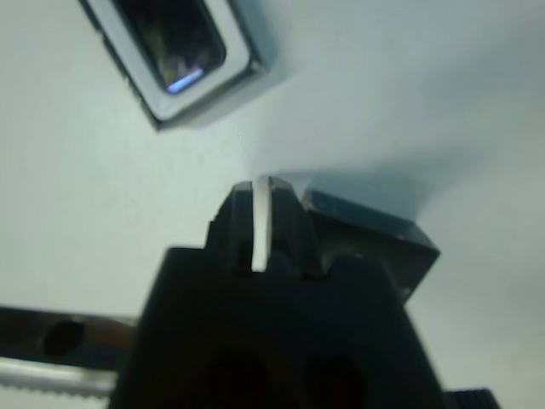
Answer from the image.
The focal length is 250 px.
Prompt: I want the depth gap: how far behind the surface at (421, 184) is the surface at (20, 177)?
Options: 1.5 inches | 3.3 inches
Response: 1.5 inches

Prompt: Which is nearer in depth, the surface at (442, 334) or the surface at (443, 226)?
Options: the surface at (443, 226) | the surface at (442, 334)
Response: the surface at (443, 226)

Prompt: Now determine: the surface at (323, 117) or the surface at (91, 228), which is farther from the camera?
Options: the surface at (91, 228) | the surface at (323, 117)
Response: the surface at (91, 228)

